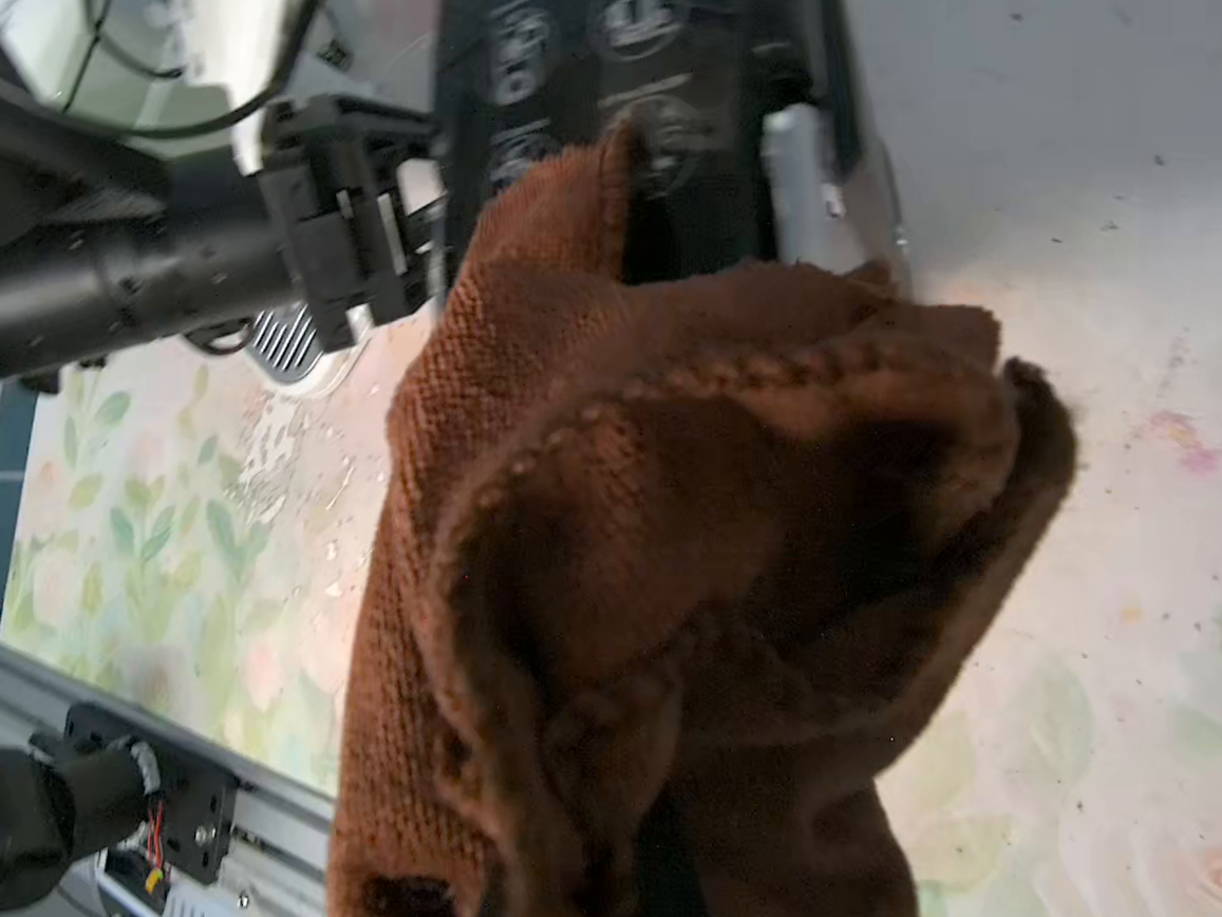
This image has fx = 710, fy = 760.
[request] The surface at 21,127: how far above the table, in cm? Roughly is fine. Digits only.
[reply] 29
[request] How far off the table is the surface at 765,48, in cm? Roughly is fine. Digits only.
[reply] 23
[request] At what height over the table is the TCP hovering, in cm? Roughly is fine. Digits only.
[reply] 29
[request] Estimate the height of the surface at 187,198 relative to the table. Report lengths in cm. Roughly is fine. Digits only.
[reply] 24
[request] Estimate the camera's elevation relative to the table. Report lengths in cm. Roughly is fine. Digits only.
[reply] 38
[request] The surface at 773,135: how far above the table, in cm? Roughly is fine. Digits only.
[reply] 22
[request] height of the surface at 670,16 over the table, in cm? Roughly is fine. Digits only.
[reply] 23
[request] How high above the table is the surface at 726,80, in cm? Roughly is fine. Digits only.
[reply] 23
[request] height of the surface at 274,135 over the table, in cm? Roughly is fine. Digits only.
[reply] 23
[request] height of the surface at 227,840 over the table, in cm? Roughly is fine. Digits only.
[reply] 0
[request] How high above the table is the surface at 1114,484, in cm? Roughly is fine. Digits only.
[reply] 0
